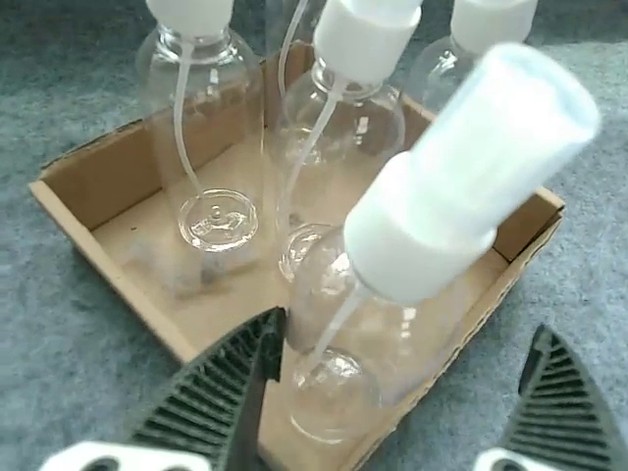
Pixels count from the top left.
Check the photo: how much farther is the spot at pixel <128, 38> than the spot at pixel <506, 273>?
about 9.1 centimeters

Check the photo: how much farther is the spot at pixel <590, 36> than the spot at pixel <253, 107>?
about 19.9 centimeters

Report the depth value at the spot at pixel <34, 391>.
about 16.2 centimeters

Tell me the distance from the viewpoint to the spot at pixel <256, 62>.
about 14.4 centimeters

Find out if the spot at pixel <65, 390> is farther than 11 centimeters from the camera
yes

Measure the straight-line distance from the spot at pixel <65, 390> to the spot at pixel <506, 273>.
about 18.0 centimeters

